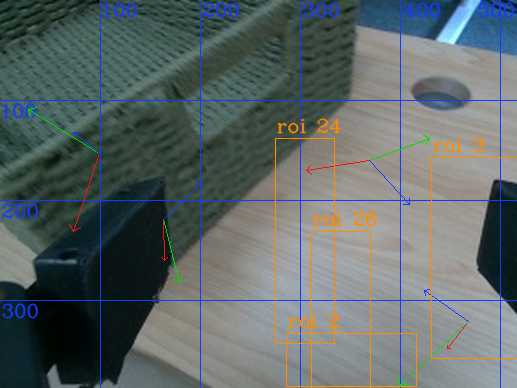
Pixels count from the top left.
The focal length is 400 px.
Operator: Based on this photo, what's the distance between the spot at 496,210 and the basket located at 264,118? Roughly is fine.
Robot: roughly 7 in
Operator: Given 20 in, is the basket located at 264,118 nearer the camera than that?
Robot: yes
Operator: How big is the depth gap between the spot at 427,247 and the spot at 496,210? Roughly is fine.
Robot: roughly 6 in
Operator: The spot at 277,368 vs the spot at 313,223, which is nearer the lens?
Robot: the spot at 277,368
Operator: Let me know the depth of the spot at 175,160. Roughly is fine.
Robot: roughly 9 in
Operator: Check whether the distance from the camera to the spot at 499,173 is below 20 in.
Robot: yes
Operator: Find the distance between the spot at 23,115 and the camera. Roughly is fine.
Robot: roughly 15 in
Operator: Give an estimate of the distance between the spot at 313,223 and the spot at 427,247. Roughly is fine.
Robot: roughly 3 in
